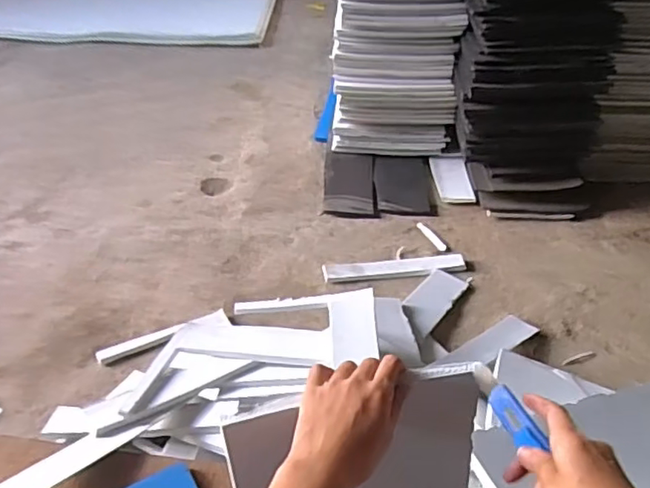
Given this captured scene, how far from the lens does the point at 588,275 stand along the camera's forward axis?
3.786 feet

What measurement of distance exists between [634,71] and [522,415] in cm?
106.1

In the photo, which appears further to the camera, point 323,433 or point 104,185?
point 104,185

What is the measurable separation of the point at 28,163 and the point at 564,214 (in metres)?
1.319

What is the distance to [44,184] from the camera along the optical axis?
1.512 meters

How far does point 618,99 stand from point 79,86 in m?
1.591

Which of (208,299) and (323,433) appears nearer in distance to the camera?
(323,433)

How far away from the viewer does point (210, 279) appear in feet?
3.912

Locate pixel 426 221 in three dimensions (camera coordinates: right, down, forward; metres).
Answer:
(0.236, -0.048, 1.328)

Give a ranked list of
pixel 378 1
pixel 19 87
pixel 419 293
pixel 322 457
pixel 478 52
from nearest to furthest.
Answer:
pixel 322 457
pixel 419 293
pixel 478 52
pixel 378 1
pixel 19 87

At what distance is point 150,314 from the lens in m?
1.124

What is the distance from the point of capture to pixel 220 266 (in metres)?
1.226

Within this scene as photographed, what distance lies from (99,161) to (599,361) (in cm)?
127.2

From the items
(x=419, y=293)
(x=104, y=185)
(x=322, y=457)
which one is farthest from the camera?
(x=104, y=185)

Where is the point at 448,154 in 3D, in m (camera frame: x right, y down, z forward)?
(0.328, -0.227, 1.529)

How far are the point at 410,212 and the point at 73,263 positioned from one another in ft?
2.365

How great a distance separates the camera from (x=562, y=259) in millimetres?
1202

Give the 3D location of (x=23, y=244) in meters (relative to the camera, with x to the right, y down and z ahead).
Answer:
(-0.619, 0.006, 1.313)

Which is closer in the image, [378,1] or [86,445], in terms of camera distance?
[86,445]

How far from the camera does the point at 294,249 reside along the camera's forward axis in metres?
1.263

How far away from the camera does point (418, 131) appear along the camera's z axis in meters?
1.500

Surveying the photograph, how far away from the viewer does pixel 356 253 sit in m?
1.239

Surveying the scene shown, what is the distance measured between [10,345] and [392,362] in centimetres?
84.9
